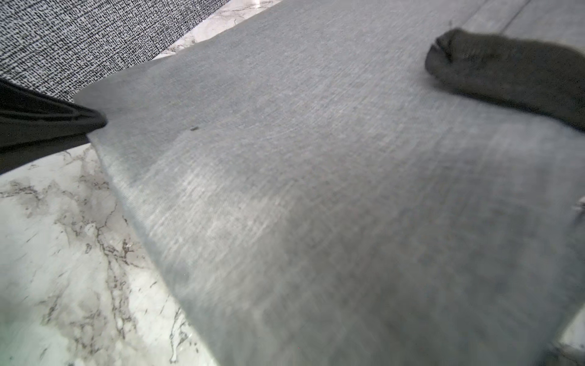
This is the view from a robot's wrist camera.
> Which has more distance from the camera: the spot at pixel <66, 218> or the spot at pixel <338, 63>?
It's the spot at pixel <66, 218>.
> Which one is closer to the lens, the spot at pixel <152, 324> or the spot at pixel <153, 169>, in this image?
That's the spot at pixel <153, 169>.
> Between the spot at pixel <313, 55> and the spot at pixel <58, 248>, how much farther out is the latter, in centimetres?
Around 8.1 centimeters deeper.
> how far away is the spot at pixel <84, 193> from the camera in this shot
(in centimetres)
It's about 22.1 centimeters away.
